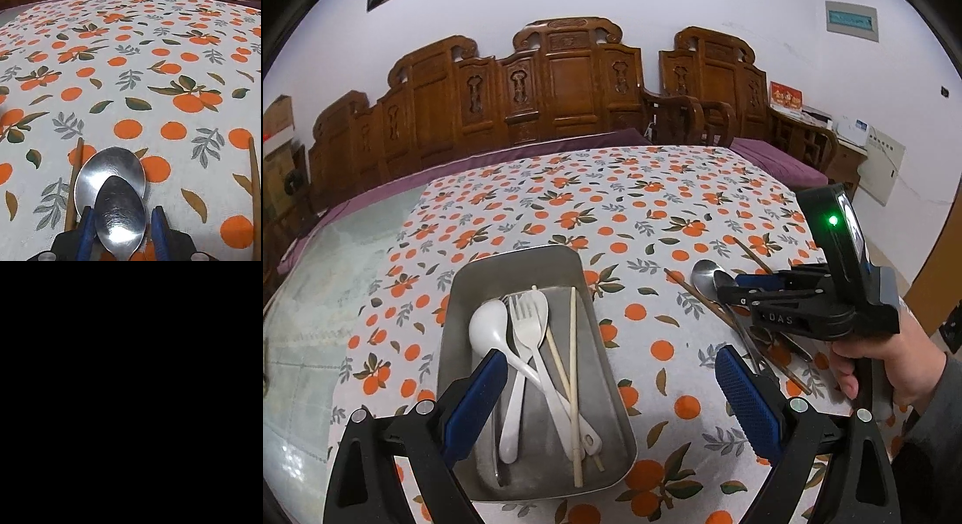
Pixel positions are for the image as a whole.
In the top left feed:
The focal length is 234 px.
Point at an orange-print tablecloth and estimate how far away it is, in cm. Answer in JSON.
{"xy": [199, 61], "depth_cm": 23.3}
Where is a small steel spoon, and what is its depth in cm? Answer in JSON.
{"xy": [120, 216], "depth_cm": 12.3}
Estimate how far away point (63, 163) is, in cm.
16.3
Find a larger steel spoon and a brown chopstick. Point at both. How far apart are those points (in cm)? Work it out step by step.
Larger steel spoon: at (103, 166), depth ~ 14.2 cm
Brown chopstick: at (72, 195), depth ~ 14.6 cm
Gap in the image plane ~ 2.8 cm
Depth gap = 14.6 - 14.2 = 0.4 cm
Straight-line distance = sqrt(gap in the image plane**2 + depth gap**2) = sqrt(2.8**2 + 0.4**2) = 2.8 cm
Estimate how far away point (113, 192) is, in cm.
12.9
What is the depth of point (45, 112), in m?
0.205
